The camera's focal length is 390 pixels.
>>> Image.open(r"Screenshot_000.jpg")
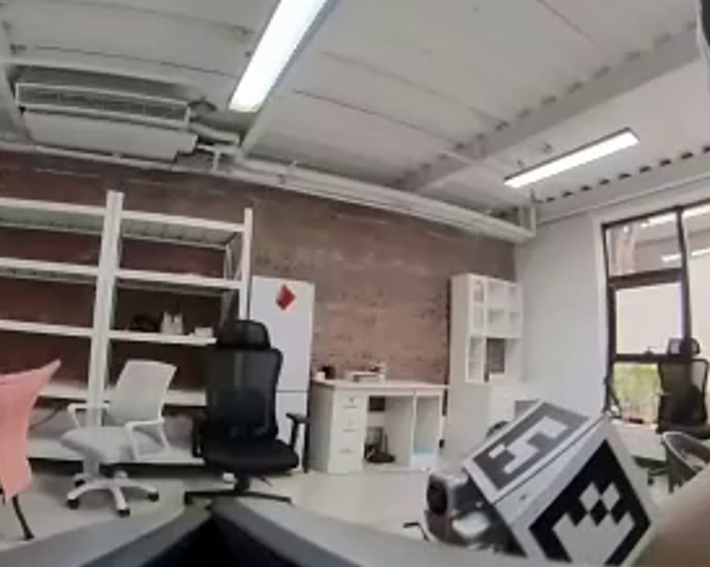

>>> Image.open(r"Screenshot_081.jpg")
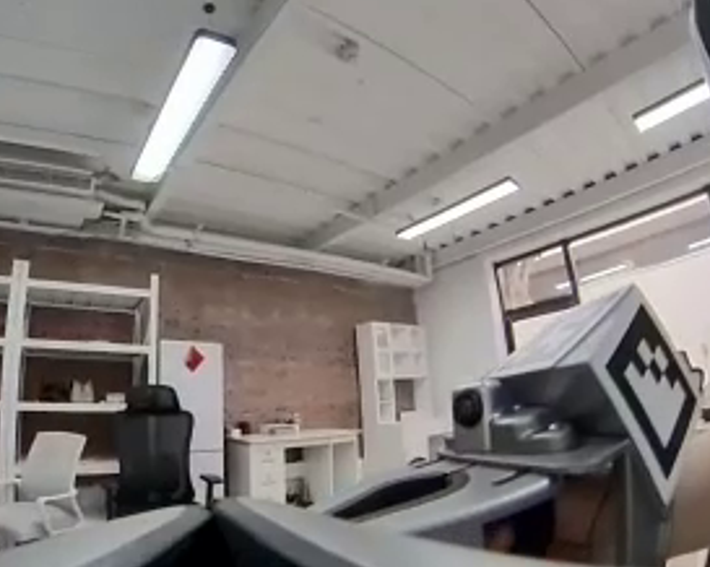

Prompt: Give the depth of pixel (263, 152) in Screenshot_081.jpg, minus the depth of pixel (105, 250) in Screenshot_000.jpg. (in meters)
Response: 0.73 meters

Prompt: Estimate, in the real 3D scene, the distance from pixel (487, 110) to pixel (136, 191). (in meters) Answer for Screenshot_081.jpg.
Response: 2.78 meters

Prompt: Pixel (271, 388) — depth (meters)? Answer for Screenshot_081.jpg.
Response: 3.76 meters

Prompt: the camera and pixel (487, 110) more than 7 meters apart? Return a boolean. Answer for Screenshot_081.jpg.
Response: false

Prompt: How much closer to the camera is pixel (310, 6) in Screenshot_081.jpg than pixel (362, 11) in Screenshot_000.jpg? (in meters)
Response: 0.31 meters

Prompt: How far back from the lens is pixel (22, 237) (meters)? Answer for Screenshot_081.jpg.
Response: 2.44 meters

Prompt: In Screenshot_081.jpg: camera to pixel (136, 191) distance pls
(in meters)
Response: 2.91 meters

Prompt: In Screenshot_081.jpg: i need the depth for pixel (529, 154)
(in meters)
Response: 3.52 meters

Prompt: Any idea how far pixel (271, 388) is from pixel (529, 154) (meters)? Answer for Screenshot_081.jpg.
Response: 3.14 meters

